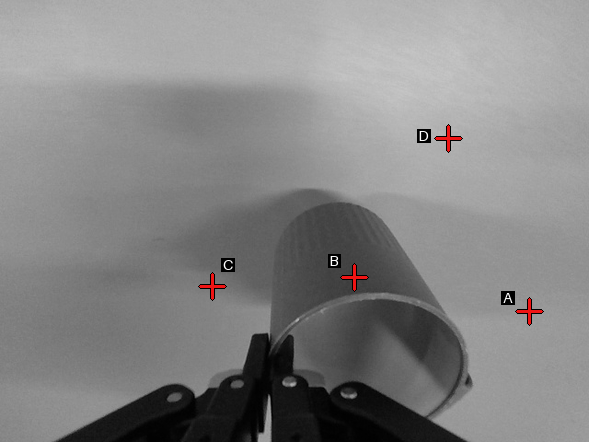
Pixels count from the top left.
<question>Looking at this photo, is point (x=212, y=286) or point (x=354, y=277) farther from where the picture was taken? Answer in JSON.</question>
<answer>{"estimate": "point (x=212, y=286)"}</answer>
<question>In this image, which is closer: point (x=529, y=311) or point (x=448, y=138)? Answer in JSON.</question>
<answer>{"estimate": "point (x=448, y=138)"}</answer>
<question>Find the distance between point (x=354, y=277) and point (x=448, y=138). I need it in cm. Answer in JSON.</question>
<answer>{"estimate_cm": 15.5}</answer>
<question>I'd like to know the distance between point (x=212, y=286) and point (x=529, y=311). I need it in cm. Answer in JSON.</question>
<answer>{"estimate_cm": 26.0}</answer>
